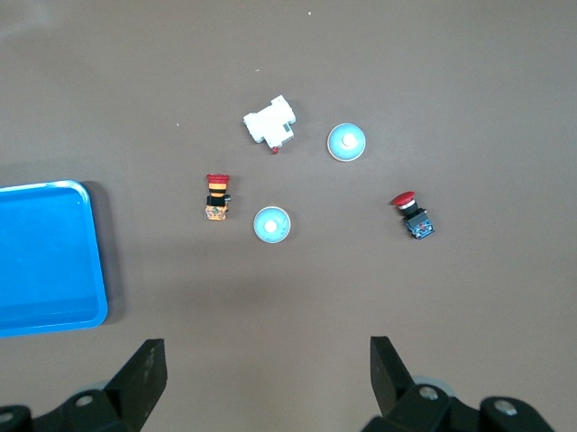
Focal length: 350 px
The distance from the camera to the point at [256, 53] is 23 inches.
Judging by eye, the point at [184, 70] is 24 inches from the camera.
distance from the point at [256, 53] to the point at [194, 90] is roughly 5 inches
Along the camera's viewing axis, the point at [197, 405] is 26 inches out.
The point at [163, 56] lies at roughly 24 inches from the camera.
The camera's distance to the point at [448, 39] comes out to 23 inches.
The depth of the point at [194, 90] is 24 inches.
